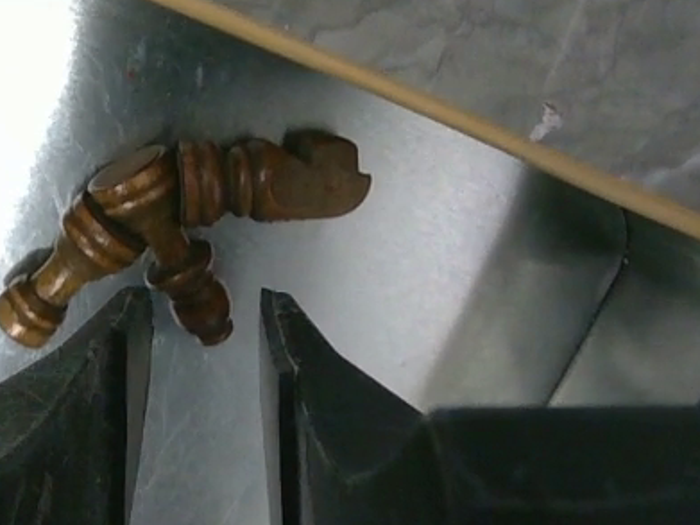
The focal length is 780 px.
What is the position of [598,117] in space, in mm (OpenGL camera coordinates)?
(56, 33, -185)

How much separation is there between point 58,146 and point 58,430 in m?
0.09

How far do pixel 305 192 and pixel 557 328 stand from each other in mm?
79

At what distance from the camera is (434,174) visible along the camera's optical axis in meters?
0.18

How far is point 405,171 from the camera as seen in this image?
0.569 ft

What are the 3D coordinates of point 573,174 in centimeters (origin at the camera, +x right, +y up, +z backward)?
(3.3, 1.4, -12.4)

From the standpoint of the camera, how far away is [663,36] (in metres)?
0.18

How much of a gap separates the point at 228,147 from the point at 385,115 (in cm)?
3.5

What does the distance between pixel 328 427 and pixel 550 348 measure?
127 millimetres

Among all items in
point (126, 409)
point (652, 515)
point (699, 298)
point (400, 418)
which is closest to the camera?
point (652, 515)

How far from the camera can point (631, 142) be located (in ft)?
0.62

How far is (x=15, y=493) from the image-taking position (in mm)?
61

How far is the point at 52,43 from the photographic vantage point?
143 mm

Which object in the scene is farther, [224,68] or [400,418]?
[224,68]

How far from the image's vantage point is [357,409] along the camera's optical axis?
9.0 centimetres

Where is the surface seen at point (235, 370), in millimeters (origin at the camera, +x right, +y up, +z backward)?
(-27, -25, -180)

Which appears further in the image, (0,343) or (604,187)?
(0,343)

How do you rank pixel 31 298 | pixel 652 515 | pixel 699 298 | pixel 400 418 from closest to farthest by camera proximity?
pixel 652 515 → pixel 400 418 → pixel 31 298 → pixel 699 298

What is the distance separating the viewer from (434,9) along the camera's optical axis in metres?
0.17

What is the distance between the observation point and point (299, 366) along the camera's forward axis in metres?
0.10

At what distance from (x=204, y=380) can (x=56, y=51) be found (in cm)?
8.1

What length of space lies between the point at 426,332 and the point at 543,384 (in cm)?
3.5

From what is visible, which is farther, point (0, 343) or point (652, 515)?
point (0, 343)
